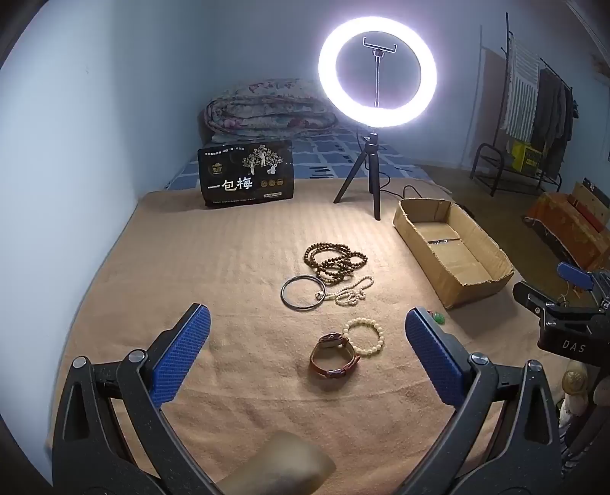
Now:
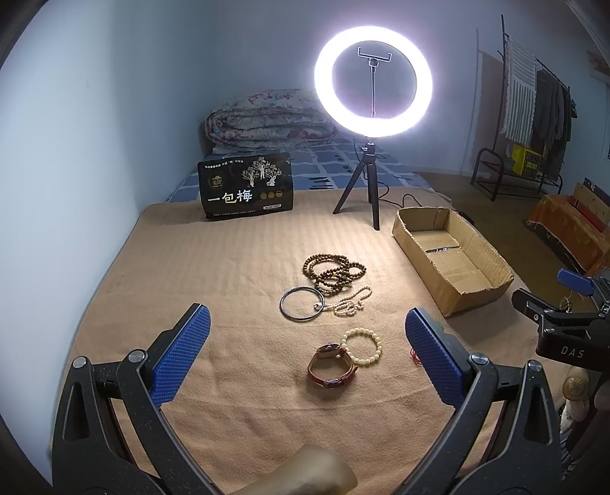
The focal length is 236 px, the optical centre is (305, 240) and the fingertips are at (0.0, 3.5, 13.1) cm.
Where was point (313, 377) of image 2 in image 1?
[315, 367]
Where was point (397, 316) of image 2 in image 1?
[399, 307]
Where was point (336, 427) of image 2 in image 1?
[339, 418]
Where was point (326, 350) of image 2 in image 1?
[329, 339]
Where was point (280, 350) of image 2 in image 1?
[281, 340]
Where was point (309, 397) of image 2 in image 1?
[311, 388]
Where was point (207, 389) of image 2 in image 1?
[207, 380]
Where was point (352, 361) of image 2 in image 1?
[354, 351]
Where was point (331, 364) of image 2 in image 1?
[333, 354]
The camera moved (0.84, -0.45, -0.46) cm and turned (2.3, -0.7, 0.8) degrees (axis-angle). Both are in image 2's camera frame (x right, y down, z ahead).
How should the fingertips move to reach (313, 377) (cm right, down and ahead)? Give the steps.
Same point in image 1: (315, 367)
Lens distortion: too large to triangulate
Depth ≈ 25.4 cm
Right of the camera ≈ 1.0 cm
Down from the camera ≈ 16.9 cm
Offset = (right, down, depth) − fingertips = (1.0, 16.9, 25.4) − (0.0, 3.5, 13.1) = (1.0, 13.4, 12.3) cm
Would closing now pinch that exact spot? no
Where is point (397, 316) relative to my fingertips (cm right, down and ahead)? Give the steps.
Same point in image 1: (399, 307)
Lens distortion: small
Corrected for the turn = (399, 307) rotated by (-2.3, 0.7, -0.8) degrees = (405, 316)
Disparity in x = 405 − 397 = 8 px, too small to triangulate
Depth ≈ 33.8 cm
Right of the camera ≈ 14.5 cm
Down from the camera ≈ 12.1 cm
Offset = (right, down, depth) − fingertips = (14.5, 12.1, 33.8) − (0.0, 3.5, 13.1) = (14.5, 8.6, 20.7) cm
Would closing now pinch that exact spot? no
